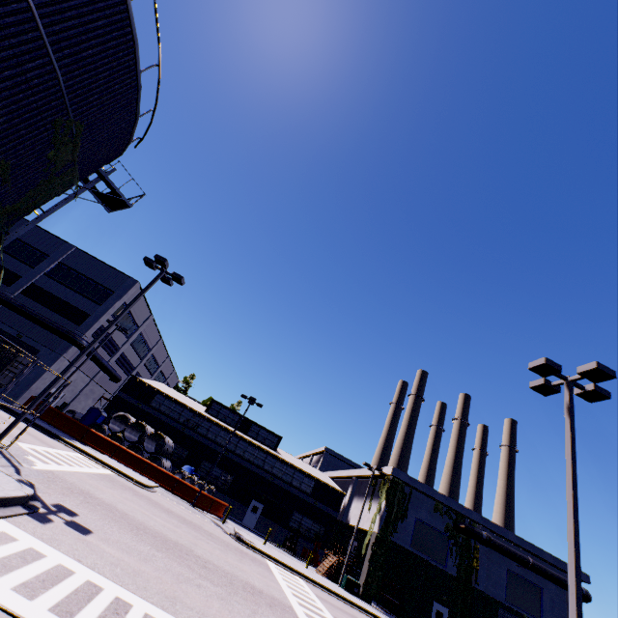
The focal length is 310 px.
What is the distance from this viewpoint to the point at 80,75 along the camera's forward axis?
364 inches

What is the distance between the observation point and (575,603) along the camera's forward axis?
7102mm

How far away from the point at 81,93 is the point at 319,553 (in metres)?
42.7

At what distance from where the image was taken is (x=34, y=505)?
860cm

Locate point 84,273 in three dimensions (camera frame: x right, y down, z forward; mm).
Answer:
(-24067, -3778, 33125)

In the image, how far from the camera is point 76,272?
33.0 metres

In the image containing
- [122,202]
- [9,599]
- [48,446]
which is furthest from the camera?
[48,446]

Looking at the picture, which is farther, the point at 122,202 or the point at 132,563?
the point at 122,202

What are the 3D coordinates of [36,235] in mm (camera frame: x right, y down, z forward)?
(-29905, -8098, 33875)

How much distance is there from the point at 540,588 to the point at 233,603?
36.4 metres

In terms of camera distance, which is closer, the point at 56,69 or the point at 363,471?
the point at 56,69

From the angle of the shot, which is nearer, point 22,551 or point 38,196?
point 22,551

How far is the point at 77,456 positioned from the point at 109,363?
18963 millimetres

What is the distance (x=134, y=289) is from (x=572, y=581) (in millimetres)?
37916

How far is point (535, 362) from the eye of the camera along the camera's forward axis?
10.4m

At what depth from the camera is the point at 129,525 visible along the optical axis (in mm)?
11898

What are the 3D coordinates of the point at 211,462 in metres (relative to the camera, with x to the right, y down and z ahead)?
(-11.30, 17.82, 35.97)

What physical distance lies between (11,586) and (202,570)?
322 inches

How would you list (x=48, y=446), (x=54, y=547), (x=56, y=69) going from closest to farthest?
(x=54, y=547) < (x=56, y=69) < (x=48, y=446)

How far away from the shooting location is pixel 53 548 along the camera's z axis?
278 inches

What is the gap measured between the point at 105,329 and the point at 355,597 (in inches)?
1121

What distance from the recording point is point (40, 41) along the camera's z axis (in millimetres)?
7902

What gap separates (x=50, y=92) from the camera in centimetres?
876
